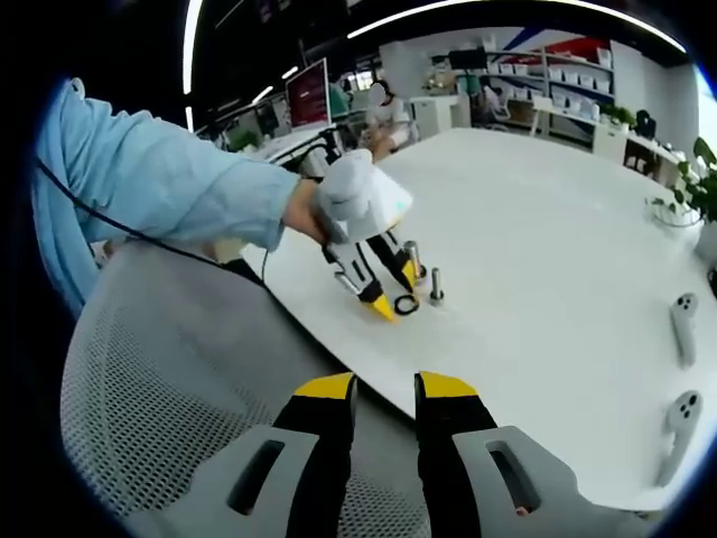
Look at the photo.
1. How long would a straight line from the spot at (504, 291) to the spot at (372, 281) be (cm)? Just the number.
18.7
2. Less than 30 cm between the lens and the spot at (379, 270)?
no
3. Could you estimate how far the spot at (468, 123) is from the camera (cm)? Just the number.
325.4
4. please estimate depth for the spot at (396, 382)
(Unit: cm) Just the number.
24.7
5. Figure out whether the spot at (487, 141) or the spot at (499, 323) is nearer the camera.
spot at (499, 323)
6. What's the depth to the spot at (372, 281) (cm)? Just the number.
27.7
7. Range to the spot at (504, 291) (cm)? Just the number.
29.7
